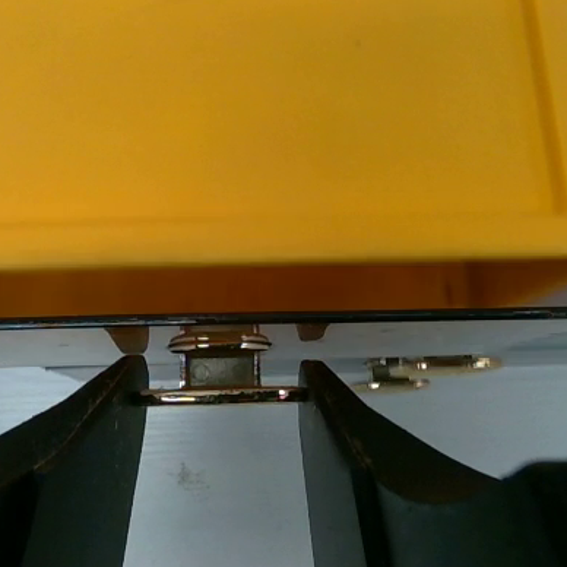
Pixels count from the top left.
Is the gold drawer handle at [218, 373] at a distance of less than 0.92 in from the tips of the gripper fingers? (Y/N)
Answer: Y
